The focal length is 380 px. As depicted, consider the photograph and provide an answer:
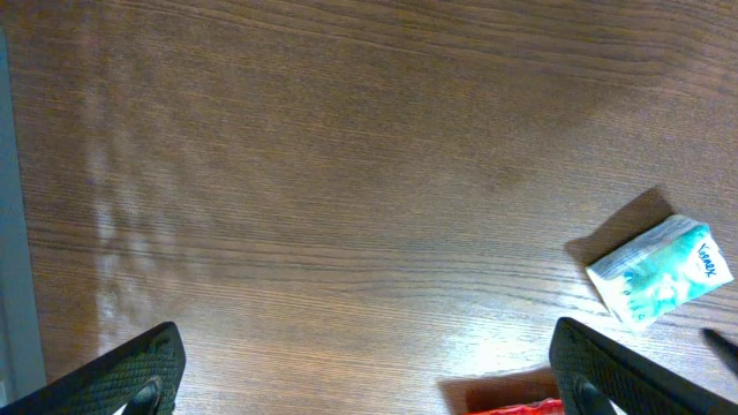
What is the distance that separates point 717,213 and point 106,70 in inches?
16.68

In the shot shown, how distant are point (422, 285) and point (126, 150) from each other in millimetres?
223

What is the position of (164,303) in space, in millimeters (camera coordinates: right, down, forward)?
(-153, 71, 276)

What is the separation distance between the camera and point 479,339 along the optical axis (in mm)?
290

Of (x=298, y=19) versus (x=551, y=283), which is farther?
(x=551, y=283)

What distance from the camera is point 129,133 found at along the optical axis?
0.793 feet

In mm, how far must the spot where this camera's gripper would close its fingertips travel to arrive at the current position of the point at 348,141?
170

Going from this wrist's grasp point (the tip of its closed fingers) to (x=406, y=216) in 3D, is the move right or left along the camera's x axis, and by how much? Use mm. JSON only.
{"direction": "right", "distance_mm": 26}

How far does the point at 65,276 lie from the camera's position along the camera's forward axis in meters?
0.269

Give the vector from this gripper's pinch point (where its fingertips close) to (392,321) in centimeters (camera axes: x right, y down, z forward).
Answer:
(1.8, 5.2, 18.9)

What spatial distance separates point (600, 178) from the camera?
25.6cm

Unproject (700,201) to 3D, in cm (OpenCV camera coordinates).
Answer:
(23.3, -0.5, 26.2)

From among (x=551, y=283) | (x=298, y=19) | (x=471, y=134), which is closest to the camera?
(x=298, y=19)

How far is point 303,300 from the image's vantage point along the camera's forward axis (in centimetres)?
27.8

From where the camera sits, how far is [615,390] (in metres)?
0.072

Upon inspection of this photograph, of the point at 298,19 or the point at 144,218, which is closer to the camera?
the point at 298,19

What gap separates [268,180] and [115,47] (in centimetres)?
12.1

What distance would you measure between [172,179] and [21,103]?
0.101m

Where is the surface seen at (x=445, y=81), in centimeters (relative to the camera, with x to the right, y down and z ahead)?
(4.8, -8.0, 23.7)

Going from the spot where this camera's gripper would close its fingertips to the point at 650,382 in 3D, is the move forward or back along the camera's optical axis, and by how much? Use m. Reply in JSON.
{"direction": "back", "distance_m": 0.032}

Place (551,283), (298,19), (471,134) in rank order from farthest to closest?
(551,283) > (471,134) > (298,19)

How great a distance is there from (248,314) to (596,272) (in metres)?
0.257

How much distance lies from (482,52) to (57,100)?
27.0 cm

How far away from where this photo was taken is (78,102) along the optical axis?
0.773 ft

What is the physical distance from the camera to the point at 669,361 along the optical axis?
0.982ft

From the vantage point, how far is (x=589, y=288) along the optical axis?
0.280m
